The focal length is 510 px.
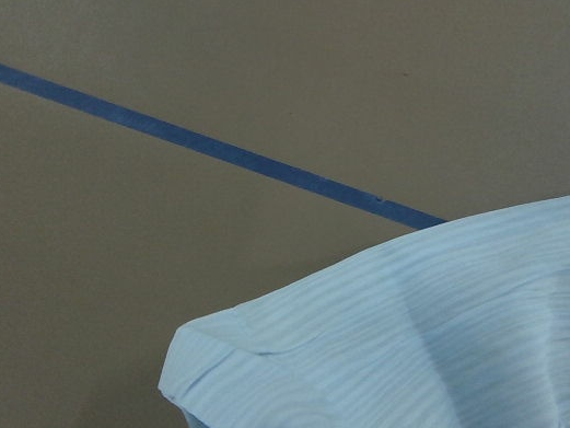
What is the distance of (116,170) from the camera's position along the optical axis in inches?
10.40

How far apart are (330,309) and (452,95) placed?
14.3 cm

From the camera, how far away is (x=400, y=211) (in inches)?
10.41

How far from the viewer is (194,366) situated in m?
0.206

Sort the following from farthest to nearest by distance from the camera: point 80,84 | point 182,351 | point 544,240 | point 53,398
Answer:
point 80,84, point 544,240, point 53,398, point 182,351

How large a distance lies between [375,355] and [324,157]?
0.345 ft

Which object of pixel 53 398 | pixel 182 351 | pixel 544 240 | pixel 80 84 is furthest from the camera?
pixel 80 84

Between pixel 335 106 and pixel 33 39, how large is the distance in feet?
0.561

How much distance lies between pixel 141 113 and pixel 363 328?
6.32 inches

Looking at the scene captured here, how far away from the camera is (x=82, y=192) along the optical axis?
26.0cm

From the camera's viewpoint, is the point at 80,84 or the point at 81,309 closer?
the point at 81,309

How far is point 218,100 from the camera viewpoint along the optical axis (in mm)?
277

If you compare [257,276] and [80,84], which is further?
[80,84]

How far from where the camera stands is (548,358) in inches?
9.23

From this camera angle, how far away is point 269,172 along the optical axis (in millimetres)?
267

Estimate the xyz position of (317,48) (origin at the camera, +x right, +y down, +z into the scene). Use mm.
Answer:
(19, -94, 288)

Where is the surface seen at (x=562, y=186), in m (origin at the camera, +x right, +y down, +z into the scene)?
(0.150, -0.015, 0.272)

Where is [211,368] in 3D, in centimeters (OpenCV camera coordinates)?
(-2.9, 6.2, 20.5)

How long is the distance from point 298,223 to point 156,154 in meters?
0.082

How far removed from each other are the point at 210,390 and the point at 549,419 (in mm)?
147

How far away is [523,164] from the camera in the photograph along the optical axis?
275mm

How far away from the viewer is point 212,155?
0.268m
